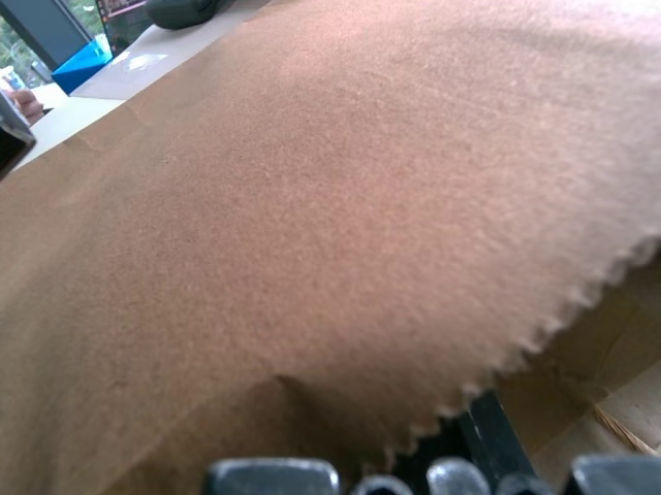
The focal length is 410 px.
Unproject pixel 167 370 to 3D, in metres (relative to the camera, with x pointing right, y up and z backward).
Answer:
(-0.035, -0.027, -0.091)

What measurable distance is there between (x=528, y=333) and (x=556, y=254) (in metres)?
0.02

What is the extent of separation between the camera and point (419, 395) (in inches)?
2.71

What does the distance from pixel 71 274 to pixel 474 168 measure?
134 mm

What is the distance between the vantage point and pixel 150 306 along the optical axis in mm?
107

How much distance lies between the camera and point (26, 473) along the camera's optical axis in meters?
0.10

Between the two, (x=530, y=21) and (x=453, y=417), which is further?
(x=530, y=21)

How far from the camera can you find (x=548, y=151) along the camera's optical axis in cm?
9.0

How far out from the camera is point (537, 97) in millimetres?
102

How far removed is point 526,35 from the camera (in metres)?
0.12

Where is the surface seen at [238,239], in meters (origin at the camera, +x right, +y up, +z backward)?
(-0.024, 0.003, -0.110)

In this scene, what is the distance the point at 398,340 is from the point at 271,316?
0.097 feet

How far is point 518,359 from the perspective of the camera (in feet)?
0.22

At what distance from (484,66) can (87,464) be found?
0.468ft

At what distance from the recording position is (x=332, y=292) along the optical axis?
8.6 cm

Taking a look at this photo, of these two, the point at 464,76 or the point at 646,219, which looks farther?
the point at 464,76

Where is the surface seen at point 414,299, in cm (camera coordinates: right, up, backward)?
(1.7, -0.9, -7.8)

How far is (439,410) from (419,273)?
0.085 ft

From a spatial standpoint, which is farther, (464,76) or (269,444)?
(464,76)

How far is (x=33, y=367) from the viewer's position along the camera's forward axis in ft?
0.39
